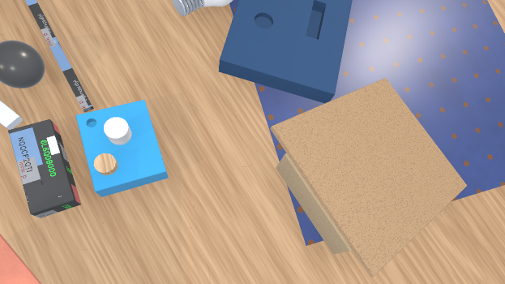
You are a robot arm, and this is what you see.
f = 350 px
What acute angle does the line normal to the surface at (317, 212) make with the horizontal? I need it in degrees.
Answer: Approx. 0°
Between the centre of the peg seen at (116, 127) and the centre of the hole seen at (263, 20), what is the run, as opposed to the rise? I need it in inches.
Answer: Approx. 7.9 inches
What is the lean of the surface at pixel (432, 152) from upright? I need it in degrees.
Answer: Approx. 73°
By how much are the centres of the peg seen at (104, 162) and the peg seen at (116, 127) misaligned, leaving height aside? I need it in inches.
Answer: Approx. 1.3 inches
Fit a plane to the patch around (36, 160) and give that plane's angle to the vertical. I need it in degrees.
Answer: Approx. 90°
